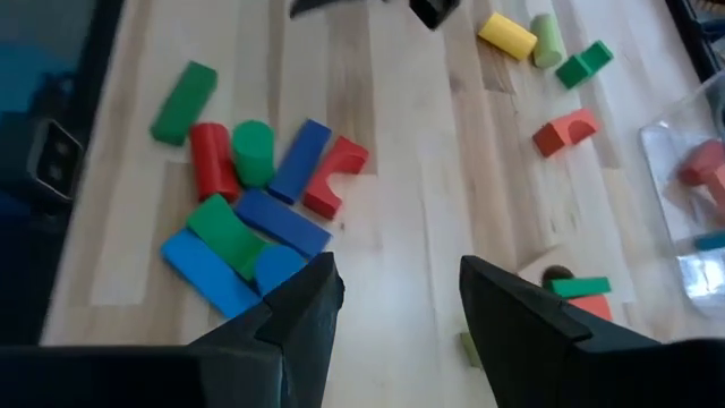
Before the grasp: does the green round block at <253, 136> fit within a 0.5 inches grip aperture? Answer: No.
Hey, how wide's the green bar at <185, 103>? Use inches. Tell me briefly. Answer: About 1.1 inches, judging by the image.
Determine the distance from the green round block at <253, 136> to the long blue block at <296, 171>. Use inches. Tell me briefly. Answer: They're about 2.2 inches apart.
